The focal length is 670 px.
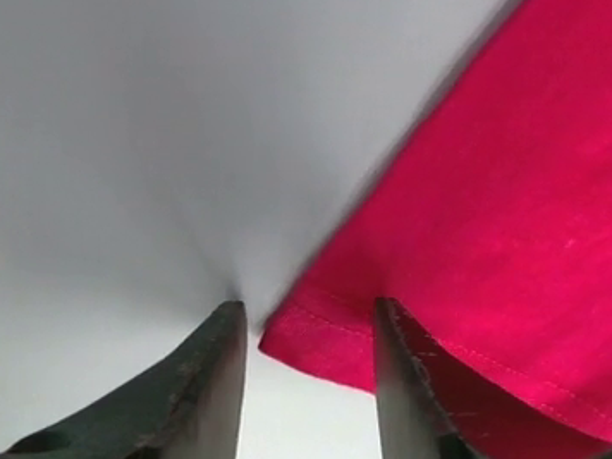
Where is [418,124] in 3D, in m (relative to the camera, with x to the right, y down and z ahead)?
(0.021, -0.020, 0.126)

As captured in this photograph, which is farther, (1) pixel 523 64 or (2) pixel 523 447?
(1) pixel 523 64

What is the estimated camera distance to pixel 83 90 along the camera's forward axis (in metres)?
0.113

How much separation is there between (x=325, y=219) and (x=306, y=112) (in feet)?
0.077

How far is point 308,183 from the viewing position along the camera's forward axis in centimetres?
12.9

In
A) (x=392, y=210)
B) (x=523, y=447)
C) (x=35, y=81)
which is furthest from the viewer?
(x=392, y=210)

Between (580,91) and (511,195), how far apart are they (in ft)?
0.079

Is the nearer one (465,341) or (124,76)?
(124,76)

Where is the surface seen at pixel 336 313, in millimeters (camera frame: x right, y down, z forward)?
(6, 18, 148)

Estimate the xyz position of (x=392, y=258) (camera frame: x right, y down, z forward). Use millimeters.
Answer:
(18, 6, 142)

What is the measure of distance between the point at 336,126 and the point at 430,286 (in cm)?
4.6

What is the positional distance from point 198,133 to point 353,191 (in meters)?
0.032

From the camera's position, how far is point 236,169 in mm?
125

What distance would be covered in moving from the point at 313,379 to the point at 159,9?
9.0 centimetres

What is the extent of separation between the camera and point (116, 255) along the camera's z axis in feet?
0.431

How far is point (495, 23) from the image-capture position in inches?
4.61

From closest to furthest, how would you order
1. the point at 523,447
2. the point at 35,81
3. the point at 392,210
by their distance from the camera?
the point at 523,447, the point at 35,81, the point at 392,210

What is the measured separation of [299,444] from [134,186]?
8.2 cm

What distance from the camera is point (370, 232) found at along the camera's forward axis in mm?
138

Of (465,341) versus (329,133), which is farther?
(465,341)

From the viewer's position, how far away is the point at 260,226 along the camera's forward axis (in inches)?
5.23

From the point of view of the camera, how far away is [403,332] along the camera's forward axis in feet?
0.386

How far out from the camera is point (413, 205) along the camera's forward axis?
136mm
